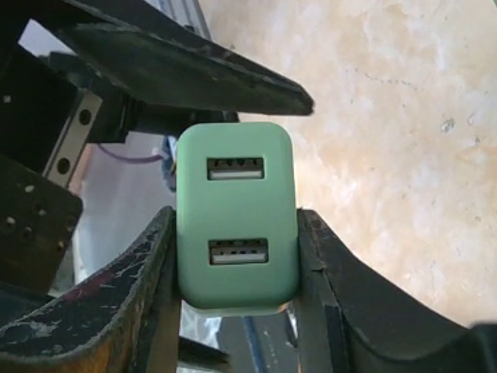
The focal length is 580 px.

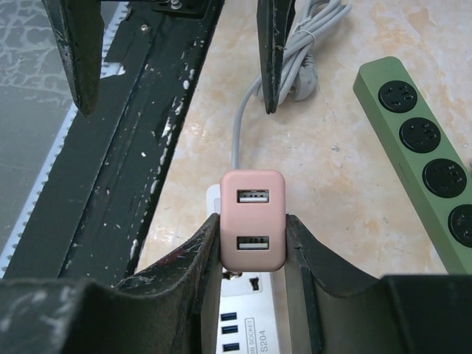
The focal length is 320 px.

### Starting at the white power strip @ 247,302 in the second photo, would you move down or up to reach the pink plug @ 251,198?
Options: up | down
up

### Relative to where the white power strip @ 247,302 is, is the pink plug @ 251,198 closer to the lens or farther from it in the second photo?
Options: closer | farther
closer

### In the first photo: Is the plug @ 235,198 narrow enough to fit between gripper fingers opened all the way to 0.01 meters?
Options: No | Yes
No

